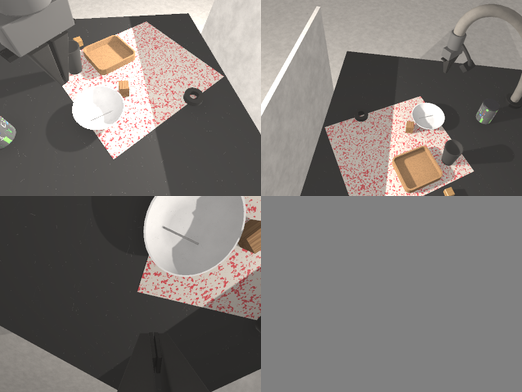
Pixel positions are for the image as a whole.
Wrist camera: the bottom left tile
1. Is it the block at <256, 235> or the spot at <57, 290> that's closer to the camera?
block at <256, 235>
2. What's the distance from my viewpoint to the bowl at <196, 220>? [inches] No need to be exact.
11
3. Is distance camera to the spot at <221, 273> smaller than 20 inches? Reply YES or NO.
YES.
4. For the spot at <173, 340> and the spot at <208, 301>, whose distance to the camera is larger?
spot at <173, 340>
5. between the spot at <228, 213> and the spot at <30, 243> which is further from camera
spot at <30, 243>
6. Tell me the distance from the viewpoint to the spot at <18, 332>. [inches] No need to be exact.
16
